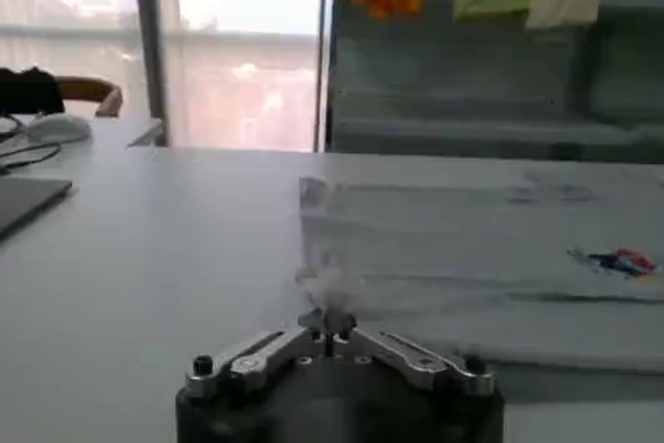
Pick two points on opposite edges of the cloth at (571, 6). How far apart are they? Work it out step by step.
Physical size ≈ 18.1 cm
Edges: (530, 6), (598, 6)
Size in pixels = 598 - 530 = 68 px
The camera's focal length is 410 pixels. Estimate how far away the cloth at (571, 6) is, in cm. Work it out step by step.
Depth = focal length * physical size / size in pixels = 410 * 18.1 / 68 = 109.1 cm
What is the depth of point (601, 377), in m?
0.250
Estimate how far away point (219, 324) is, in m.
0.286
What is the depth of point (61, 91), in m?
1.603
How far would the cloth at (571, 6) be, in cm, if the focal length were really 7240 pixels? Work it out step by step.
Depth = focal length * physical size / size in pixels = 7240 * 18.1 / 68 = 1927.1 cm
